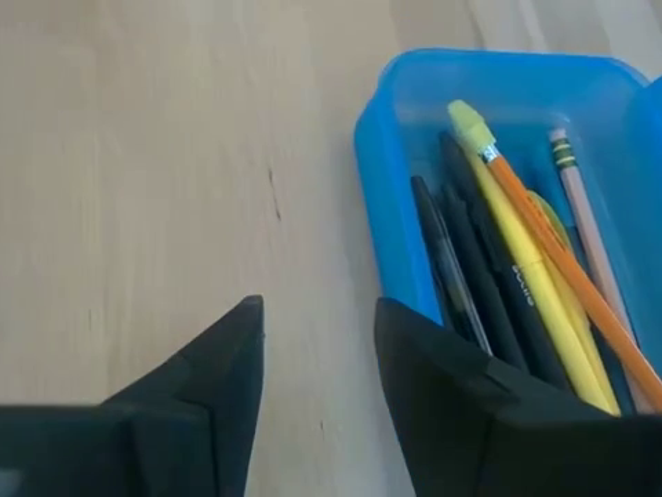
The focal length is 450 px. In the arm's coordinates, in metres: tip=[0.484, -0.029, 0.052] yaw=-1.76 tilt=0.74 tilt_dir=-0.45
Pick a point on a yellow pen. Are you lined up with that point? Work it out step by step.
Yellow pen: at (522, 247)
Where the gripper would land if lowered straight down: (268, 354)
Error right in the picture ≈ 0.109 m
Error up in the picture ≈ 0.046 m
Picture right, in the arm's axes = (cos(yaw), sin(yaw)) = (cos(-1.76), sin(-1.76)) = (-0.188, -0.982)
Picture up, in the arm's axes = (-sin(yaw), cos(yaw)) = (0.982, -0.188)
Move = error right * picture right + error up * picture up = 0.109 * (-0.188, -0.982) + 0.046 * (0.982, -0.188) = (0.025, -0.116) m
Goal = tip + move = (0.484, -0.029) + (0.025, -0.116) = (0.509, -0.145) m
Length of the move = sqrt(0.025^2 + (-0.116)^2) = 0.119 m
Lined up (within 0.02 m)? 0.119 >= 0.02, so no
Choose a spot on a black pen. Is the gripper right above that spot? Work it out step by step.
Black pen: at (433, 227)
Where the gripper would land if lowered straight down: (268, 354)
Error right in the picture ≈ 0.069 m
Error up in the picture ≈ 0.053 m
Picture right, in the arm's axes = (cos(yaw), sin(yaw)) = (cos(-1.76), sin(-1.76)) = (-0.188, -0.982)
Picture up, in the arm's axes = (-sin(yaw), cos(yaw)) = (0.982, -0.188)
Move = error right * picture right + error up * picture up = 0.069 * (-0.188, -0.982) + 0.053 * (0.982, -0.188) = (0.039, -0.078) m
Goal = tip + move = (0.484, -0.029) + (0.039, -0.078) = (0.523, -0.107) m
Length of the move = sqrt(0.039^2 + (-0.078)^2) = 0.087 m
Lined up (within 0.02 m)? 0.087 >= 0.02, so no
